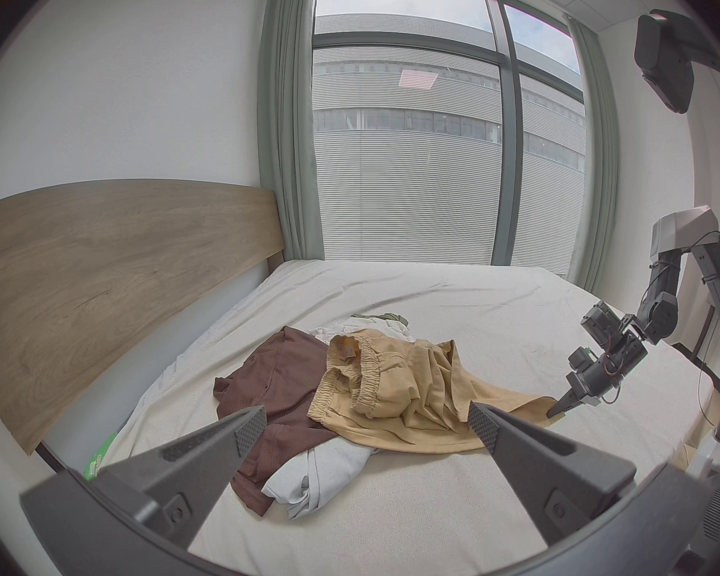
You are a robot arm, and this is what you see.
> What's the depth of the surface at (338, 375) in this frame?
Around 36 centimetres.
> Find the distance between the surface at (499, 263) and the camera.
It's about 150 centimetres away.
> is the surface at (197, 319) closer than 100 centimetres to the camera
yes
> In this picture, how far from the camera is the surface at (499, 238)?
Somewhere near 147 centimetres.
> Say the depth of the surface at (375, 205).
About 145 centimetres from the camera.
> How far away does the surface at (496, 187) sit from the point where this was shot?
138 centimetres from the camera.
